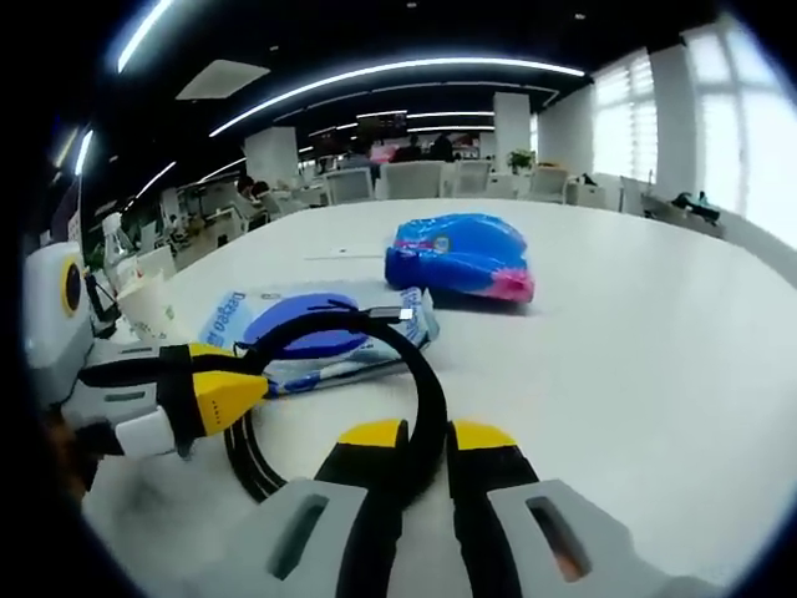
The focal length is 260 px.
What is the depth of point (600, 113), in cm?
253.0
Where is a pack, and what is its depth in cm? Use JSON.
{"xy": [326, 343], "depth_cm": 18.1}
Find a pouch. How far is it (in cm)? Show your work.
Location: (460, 261)
Edges: (391, 245), (527, 261)
Span in the image = √((527 - 391)² + (261 - 245)²) = 137 px
Actual span ≈ 12.6 cm
Distance = focal length × actual span / span in the image = 260 × 12.6 / 137 = 23.9 cm
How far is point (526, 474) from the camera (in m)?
0.07
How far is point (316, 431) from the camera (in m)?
0.13
